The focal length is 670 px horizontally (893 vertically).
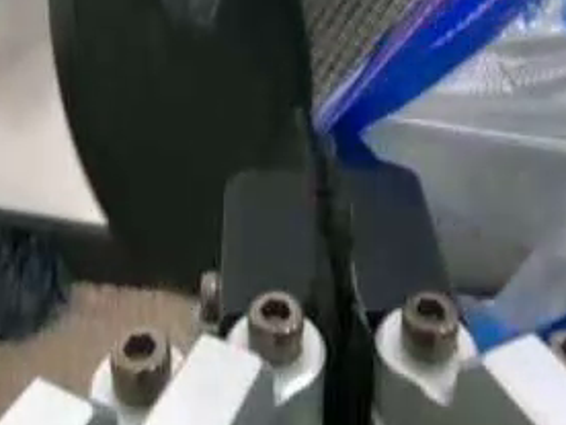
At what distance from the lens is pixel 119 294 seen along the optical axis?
1.943 ft

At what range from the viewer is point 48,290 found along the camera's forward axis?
526 millimetres

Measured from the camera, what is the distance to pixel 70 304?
55.2cm

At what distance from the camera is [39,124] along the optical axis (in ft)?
1.53
